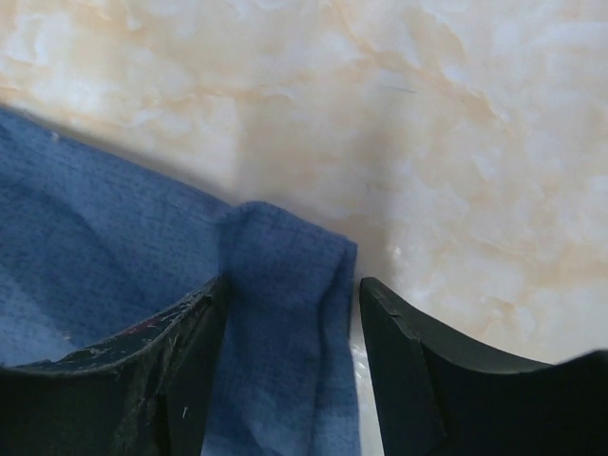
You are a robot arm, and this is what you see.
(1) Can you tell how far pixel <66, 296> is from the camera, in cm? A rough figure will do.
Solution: Approximately 14 centimetres.
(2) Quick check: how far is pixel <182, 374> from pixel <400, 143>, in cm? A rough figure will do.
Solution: Approximately 11 centimetres.
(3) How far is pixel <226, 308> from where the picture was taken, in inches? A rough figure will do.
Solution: Approximately 6 inches.
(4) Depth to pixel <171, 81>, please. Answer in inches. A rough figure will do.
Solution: Approximately 5 inches.
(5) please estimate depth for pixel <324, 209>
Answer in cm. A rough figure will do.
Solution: Approximately 14 centimetres.
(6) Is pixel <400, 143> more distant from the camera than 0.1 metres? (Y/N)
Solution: Y.
